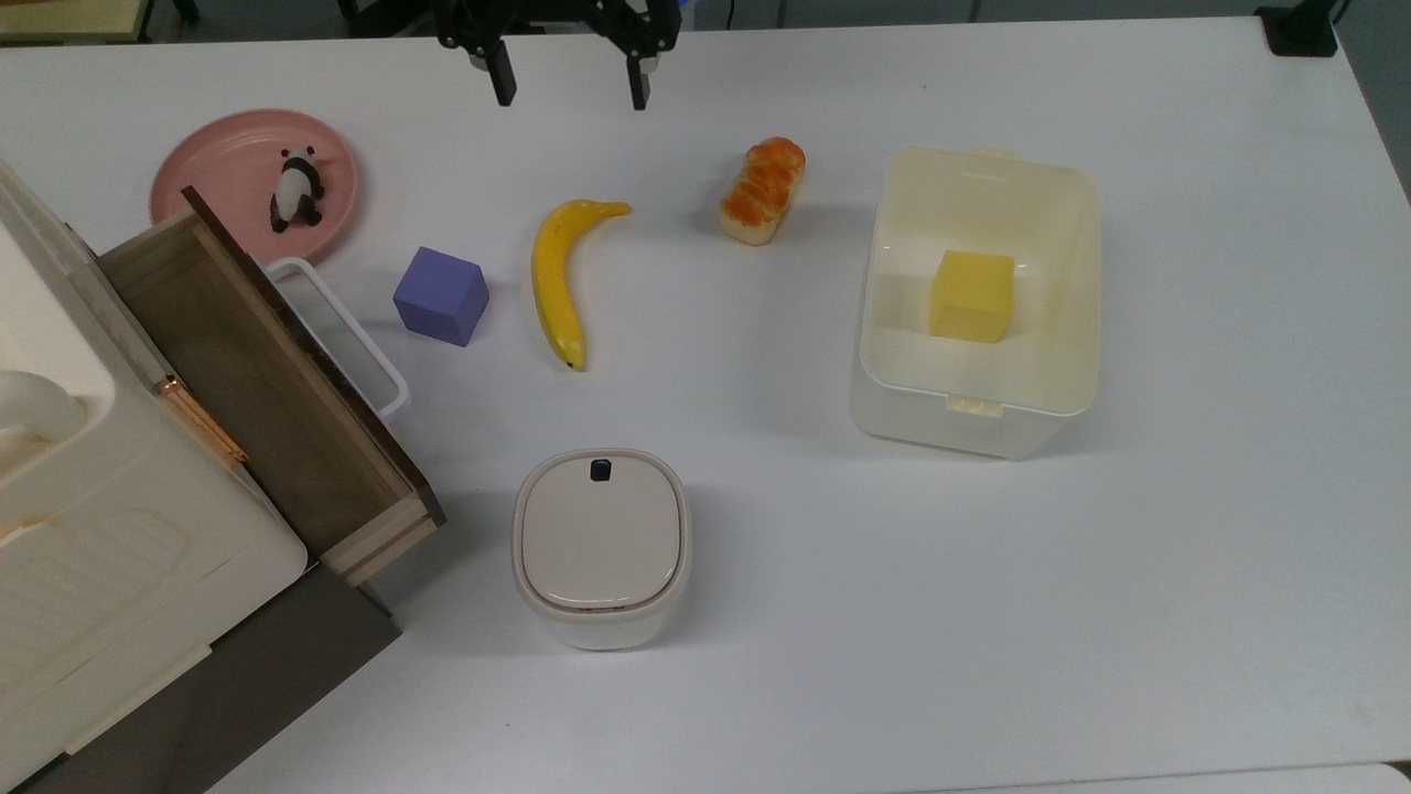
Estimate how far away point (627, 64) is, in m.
0.613
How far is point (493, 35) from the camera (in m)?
0.606
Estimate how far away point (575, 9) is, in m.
0.580
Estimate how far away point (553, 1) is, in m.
0.586
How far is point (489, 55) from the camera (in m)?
0.628
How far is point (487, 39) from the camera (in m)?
0.612
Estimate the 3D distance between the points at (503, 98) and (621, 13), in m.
0.102
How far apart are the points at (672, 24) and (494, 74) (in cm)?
12.2
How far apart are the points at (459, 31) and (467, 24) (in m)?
0.011
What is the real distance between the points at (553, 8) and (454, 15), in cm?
6.5
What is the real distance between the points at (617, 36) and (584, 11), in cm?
2.6
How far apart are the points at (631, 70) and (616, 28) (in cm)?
3.1
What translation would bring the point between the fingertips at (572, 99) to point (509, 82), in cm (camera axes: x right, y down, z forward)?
-4.2, -1.2, 0.1
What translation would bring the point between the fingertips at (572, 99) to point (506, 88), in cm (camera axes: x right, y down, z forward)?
-4.3, -0.6, -0.4
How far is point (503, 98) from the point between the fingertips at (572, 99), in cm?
4.5
